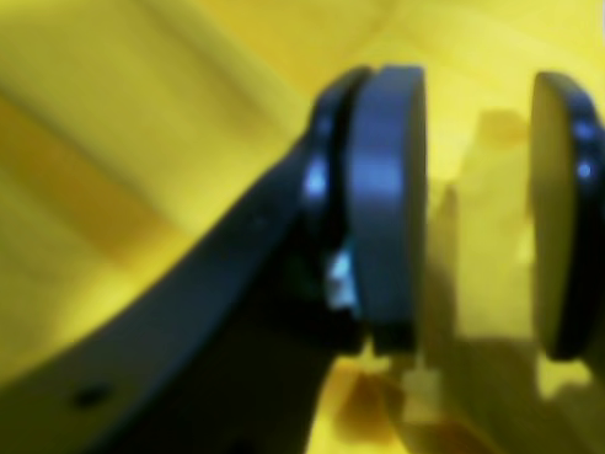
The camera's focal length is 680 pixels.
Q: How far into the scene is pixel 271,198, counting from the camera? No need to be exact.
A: ~9 cm
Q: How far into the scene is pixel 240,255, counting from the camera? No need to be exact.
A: ~8 cm
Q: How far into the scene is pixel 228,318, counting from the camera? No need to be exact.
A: ~7 cm
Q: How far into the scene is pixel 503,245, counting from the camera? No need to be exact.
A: ~16 cm
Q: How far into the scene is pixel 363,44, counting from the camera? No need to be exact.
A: ~18 cm
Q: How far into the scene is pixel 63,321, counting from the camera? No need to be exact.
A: ~18 cm
